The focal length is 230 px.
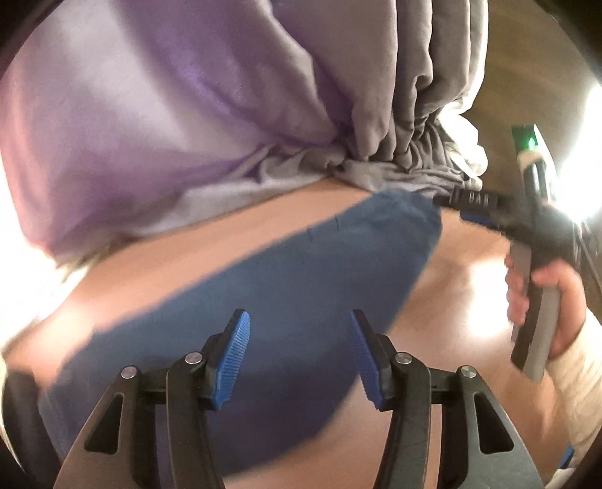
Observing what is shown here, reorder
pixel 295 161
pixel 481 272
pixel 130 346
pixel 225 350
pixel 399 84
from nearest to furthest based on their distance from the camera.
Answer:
pixel 225 350
pixel 130 346
pixel 399 84
pixel 481 272
pixel 295 161

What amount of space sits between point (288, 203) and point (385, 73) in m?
0.219

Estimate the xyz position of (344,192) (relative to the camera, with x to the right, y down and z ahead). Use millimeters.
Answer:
(70, -99, 341)

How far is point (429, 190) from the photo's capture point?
1.063ft

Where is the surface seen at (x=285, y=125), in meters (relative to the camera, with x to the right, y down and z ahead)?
(-0.018, -0.181, 0.279)

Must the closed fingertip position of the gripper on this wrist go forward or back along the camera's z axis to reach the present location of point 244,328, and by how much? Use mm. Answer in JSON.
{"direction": "back", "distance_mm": 20}

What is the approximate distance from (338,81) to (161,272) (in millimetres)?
303

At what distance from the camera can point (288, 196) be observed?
0.331 meters

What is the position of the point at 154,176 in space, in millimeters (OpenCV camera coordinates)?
(-170, -95, 223)

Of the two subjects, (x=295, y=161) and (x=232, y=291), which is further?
(x=295, y=161)

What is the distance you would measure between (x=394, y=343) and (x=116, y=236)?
1.181 ft

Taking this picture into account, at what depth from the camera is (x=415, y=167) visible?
0.327m

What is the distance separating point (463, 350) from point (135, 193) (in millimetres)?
408

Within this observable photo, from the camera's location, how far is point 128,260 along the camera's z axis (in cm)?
24.5

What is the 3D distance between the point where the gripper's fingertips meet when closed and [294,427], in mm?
87

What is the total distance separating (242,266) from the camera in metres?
0.227

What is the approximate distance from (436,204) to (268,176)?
22.4 cm

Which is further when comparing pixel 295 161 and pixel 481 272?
pixel 295 161

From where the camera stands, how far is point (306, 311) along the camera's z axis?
0.199m

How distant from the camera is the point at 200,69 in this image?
0.608ft

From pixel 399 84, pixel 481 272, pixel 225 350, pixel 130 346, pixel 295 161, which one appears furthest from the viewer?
pixel 295 161

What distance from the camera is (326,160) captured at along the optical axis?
33.3 centimetres

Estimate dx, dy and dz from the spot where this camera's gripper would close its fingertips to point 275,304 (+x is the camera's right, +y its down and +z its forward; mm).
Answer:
(-20, 6, 69)

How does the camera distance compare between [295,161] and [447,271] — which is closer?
[447,271]

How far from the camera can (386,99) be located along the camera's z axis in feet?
0.714

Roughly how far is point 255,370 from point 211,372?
0.100 metres

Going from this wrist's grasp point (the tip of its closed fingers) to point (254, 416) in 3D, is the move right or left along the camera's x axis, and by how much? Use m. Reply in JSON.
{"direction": "left", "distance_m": 0.031}
